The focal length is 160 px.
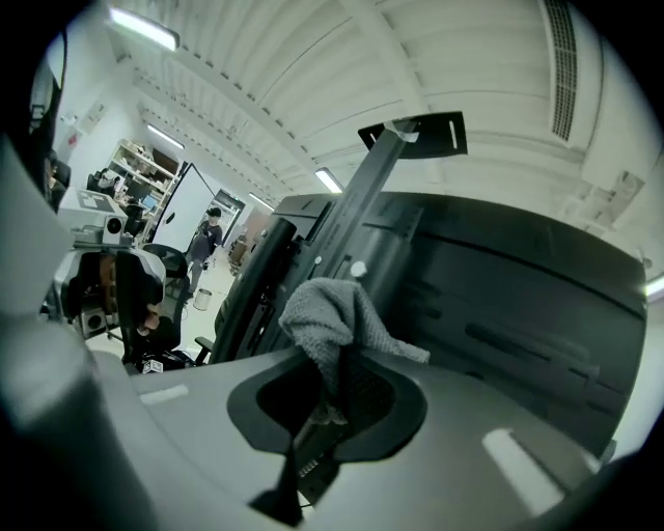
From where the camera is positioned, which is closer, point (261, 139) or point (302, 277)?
point (302, 277)

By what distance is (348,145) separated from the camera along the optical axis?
1.597 metres

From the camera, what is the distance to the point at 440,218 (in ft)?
0.782

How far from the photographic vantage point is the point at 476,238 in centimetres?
18.9

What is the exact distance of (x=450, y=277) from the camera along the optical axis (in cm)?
18.7

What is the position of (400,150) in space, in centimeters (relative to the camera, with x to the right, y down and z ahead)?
(11.5, -19.6, 21.9)

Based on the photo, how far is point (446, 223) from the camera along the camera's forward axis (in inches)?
8.97

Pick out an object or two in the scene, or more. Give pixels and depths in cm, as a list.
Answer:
- cloth [331, 317]: 9.3 cm

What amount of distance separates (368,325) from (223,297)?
3.770m

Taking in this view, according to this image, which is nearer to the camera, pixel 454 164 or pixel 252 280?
pixel 252 280

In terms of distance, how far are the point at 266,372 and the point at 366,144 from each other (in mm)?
514

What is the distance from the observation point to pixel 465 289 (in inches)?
6.66

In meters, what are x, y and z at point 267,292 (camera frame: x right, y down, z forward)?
(-0.126, 0.052, 0.285)

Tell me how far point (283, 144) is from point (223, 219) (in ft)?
10.467

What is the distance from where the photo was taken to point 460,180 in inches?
48.64

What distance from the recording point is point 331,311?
3.75 inches

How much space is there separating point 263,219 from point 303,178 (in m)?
3.191
